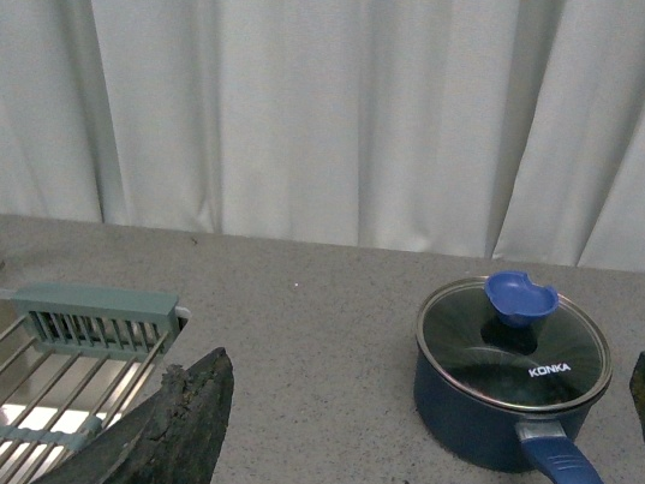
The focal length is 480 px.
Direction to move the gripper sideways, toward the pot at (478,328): right.
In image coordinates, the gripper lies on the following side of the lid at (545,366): left.
